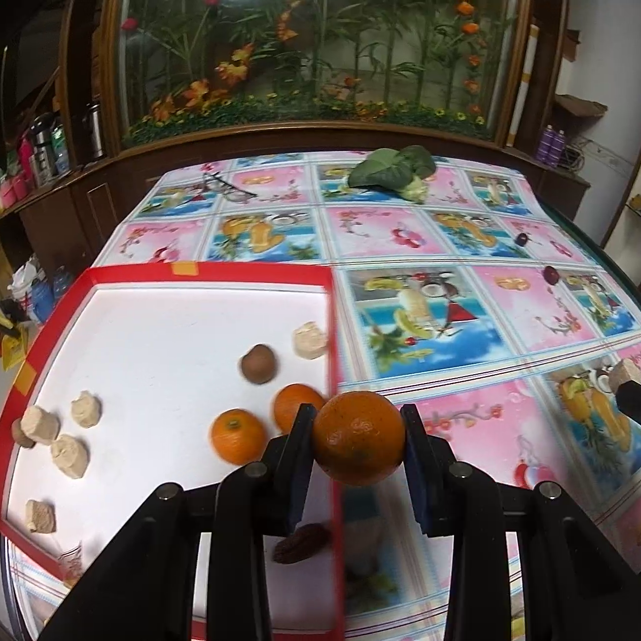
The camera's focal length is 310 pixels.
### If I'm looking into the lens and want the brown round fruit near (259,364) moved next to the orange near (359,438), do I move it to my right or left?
left

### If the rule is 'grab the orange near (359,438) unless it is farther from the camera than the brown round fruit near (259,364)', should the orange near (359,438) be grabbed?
yes

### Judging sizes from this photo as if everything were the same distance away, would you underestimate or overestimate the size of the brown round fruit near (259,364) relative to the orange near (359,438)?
underestimate

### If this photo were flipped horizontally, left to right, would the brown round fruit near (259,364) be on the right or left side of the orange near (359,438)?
right

